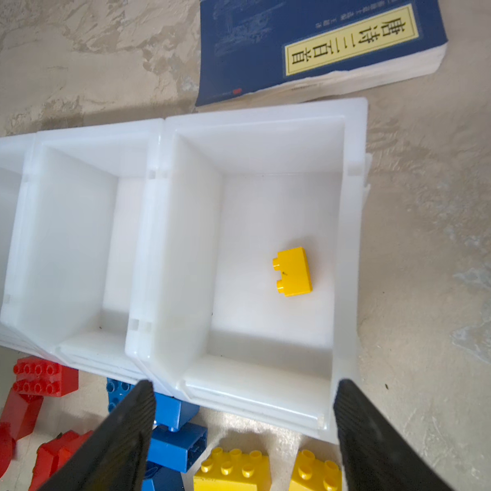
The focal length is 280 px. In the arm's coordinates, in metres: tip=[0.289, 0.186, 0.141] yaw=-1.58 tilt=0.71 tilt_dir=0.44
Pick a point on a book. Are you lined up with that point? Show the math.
Book: pixel (280, 52)
Where the gripper would land if lowered vertically: (300, 339)
Error right in the picture ~ -0.005 m
Error up in the picture ~ 0.215 m
Picture right, in the arm's axes = (cos(yaw), sin(yaw)) = (cos(-1.58), sin(-1.58)) = (-0.009, -1.000)
Picture up, in the arm's axes = (-sin(yaw), cos(yaw)) = (1.000, -0.009)
Move = error right * picture right + error up * picture up = -0.005 * (-0.009, -1.000) + 0.215 * (1.000, -0.009) = (0.215, 0.003) m
Goal = tip + move = (0.289, 0.186) + (0.215, 0.003) = (0.504, 0.189) m
Length of the move = sqrt(0.215**2 + 0.003**2) = 0.215 m
Lined up (within 0.02 m)? 0.215 >= 0.02, so no
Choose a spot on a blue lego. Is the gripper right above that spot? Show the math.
Blue lego: pixel (177, 449)
Where the gripper would land if lowered vertically: (300, 339)
Error right in the picture ~ -0.087 m
Error up in the picture ~ -0.074 m
Picture right, in the arm's axes = (cos(yaw), sin(yaw)) = (cos(-1.58), sin(-1.58)) = (-0.009, -1.000)
Picture up, in the arm's axes = (-sin(yaw), cos(yaw)) = (1.000, -0.009)
Move = error right * picture right + error up * picture up = -0.087 * (-0.009, -1.000) + (-0.074) * (1.000, -0.009) = (-0.073, 0.088) m
Goal = tip + move = (0.289, 0.186) + (-0.073, 0.088) = (0.216, 0.274) m
Length of the move = sqrt((-0.073)**2 + 0.088**2) = 0.114 m
Lined up (within 0.02 m)? 0.114 >= 0.02, so no
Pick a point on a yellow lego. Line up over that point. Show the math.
Yellow lego: pixel (289, 263)
Where the gripper would land if lowered vertically: (300, 339)
Error right in the picture ~ -0.003 m
Error up in the picture ~ 0.053 m
Picture right, in the arm's axes = (cos(yaw), sin(yaw)) = (cos(-1.58), sin(-1.58)) = (-0.009, -1.000)
Picture up, in the arm's axes = (-sin(yaw), cos(yaw)) = (1.000, -0.009)
Move = error right * picture right + error up * picture up = -0.003 * (-0.009, -1.000) + 0.053 * (1.000, -0.009) = (0.053, 0.003) m
Goal = tip + move = (0.289, 0.186) + (0.053, 0.003) = (0.342, 0.189) m
Length of the move = sqrt(0.053**2 + 0.003**2) = 0.053 m
Lined up before the move (within 0.02 m)? 0.053 >= 0.02, so no
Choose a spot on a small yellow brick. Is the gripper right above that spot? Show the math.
Small yellow brick: pixel (316, 476)
Where the gripper would land if lowered vertically: (300, 339)
Error right in the picture ~ 0.011 m
Error up in the picture ~ -0.079 m
Picture right, in the arm's axes = (cos(yaw), sin(yaw)) = (cos(-1.58), sin(-1.58)) = (-0.009, -1.000)
Picture up, in the arm's axes = (-sin(yaw), cos(yaw)) = (1.000, -0.009)
Move = error right * picture right + error up * picture up = 0.011 * (-0.009, -1.000) + (-0.079) * (1.000, -0.009) = (-0.079, -0.010) m
Goal = tip + move = (0.289, 0.186) + (-0.079, -0.010) = (0.210, 0.176) m
Length of the move = sqrt((-0.079)**2 + (-0.010)**2) = 0.080 m
Lined up (within 0.02 m)? 0.080 >= 0.02, so no
